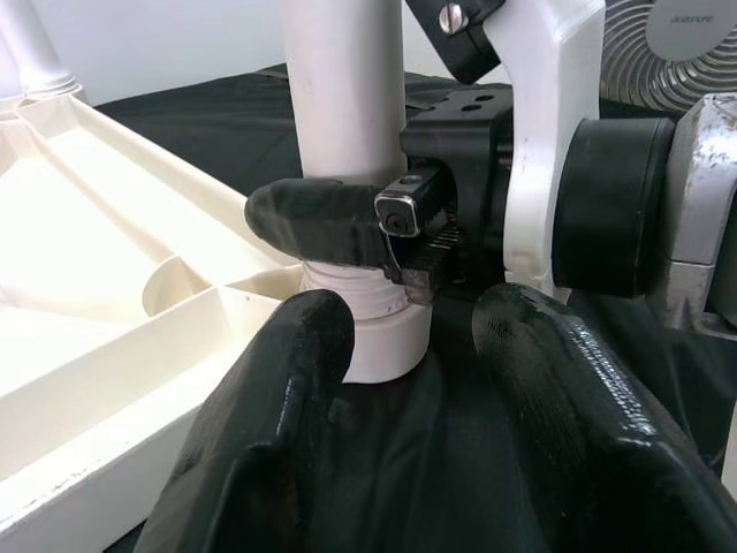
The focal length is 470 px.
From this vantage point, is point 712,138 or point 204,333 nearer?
point 712,138

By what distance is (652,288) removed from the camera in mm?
98

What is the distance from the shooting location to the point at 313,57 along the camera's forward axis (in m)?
0.120

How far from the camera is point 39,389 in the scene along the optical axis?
12.2 centimetres

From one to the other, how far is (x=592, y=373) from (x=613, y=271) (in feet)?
0.136

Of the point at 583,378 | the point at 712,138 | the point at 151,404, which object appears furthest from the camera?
the point at 151,404

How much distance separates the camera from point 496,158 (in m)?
0.106

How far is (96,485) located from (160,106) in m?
0.473

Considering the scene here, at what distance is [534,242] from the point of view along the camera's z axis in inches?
3.82

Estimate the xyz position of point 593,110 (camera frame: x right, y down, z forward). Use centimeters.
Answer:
(5.3, -3.9, 11.1)

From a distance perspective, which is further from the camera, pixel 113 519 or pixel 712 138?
pixel 113 519

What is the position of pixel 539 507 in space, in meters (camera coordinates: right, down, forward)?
(0.026, 0.036, 0.072)

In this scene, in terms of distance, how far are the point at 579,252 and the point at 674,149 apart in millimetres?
27

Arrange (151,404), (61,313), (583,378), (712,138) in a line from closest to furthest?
1. (583,378)
2. (712,138)
3. (151,404)
4. (61,313)

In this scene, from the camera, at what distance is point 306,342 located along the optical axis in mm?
73

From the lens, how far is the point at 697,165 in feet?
0.277

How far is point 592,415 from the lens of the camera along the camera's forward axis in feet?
0.193

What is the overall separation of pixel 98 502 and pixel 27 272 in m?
0.164

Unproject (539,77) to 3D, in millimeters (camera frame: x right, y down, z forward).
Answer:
(33, -38, 92)

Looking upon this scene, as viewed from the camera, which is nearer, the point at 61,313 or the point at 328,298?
the point at 328,298

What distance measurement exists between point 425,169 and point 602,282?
1.86 inches

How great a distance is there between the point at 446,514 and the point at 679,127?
0.115 metres

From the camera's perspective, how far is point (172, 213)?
249 mm
